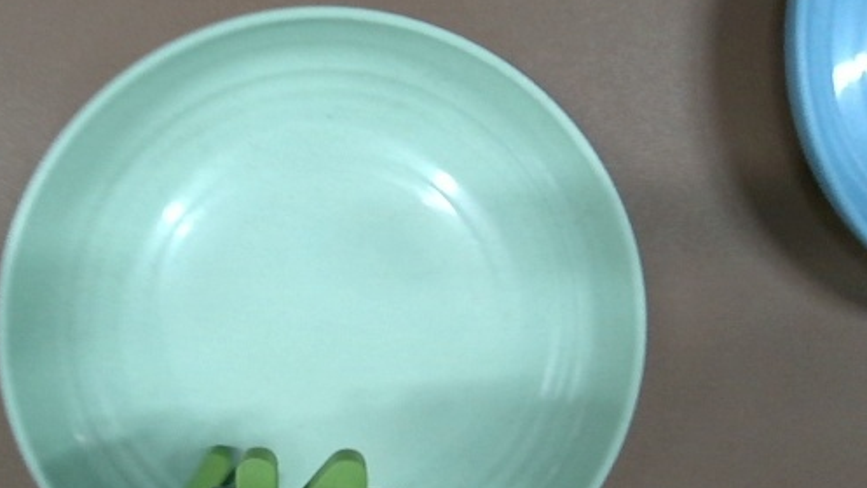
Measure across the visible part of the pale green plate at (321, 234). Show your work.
Real span: about 19.3 cm
Edges: (3, 267), (644, 321)
Span in pixels = sqrt((644 - 3)^2 + (321 - 267)^2) = 643 px
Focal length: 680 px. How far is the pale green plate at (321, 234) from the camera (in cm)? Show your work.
Distance = focal length * real span / span in pixels = 680 * 19.3 / 643 = 20.4 cm
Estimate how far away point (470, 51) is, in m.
0.197
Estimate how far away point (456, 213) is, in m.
0.223
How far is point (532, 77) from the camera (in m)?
0.224
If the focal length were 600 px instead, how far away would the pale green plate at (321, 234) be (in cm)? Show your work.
Distance = focal length * real span / span in pixels = 600 * 19.3 / 643 = 18.0 cm
